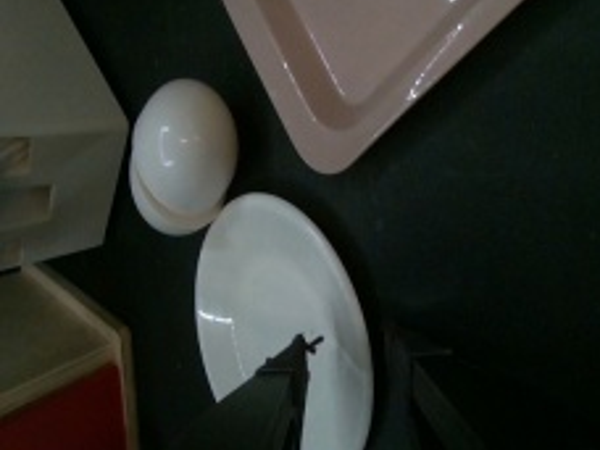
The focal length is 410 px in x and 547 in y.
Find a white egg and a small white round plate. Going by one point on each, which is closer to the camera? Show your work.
White egg: at (188, 156), depth ~ 14.8 cm
Small white round plate: at (277, 303), depth ~ 17.2 cm
Compare the depths: 14.8 < 17.2
Closer: white egg
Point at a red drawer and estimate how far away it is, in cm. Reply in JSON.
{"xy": [61, 435], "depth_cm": 23.5}
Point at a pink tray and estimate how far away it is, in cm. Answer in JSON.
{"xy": [396, 30], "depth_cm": 12.0}
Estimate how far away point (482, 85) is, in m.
0.111
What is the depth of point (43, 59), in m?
0.193
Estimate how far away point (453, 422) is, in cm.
8.7
